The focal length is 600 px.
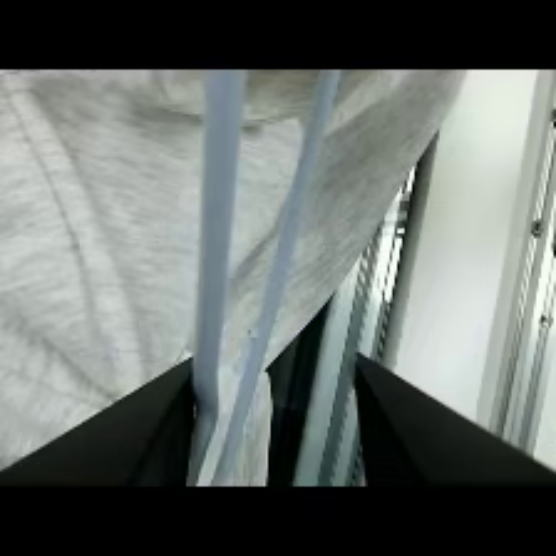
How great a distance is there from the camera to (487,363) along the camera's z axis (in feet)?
1.157

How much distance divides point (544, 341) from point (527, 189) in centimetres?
9.2

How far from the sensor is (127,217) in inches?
10.41

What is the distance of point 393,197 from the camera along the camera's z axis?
0.319 meters

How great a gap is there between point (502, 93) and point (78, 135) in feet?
0.784

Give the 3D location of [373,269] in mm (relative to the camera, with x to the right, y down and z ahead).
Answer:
(63, -10, 327)

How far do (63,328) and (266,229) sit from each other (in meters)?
0.103

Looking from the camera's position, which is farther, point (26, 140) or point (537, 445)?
point (537, 445)

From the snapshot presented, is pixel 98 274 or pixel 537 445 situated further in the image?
pixel 537 445

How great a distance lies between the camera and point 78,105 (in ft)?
0.832

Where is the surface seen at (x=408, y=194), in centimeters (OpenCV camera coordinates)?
(8.2, -5.1, 32.8)

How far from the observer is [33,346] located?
259mm

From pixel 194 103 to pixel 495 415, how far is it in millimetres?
249

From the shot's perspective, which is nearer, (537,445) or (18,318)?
(18,318)

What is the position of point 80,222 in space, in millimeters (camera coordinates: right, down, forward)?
(-77, -29, 258)

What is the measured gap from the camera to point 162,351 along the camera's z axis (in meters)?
0.276

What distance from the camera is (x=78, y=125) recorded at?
0.837 feet

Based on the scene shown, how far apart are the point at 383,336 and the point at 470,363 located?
0.196ft

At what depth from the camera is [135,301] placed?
0.885 ft

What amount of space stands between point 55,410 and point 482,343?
0.784 feet

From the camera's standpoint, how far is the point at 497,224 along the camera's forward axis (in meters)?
0.348
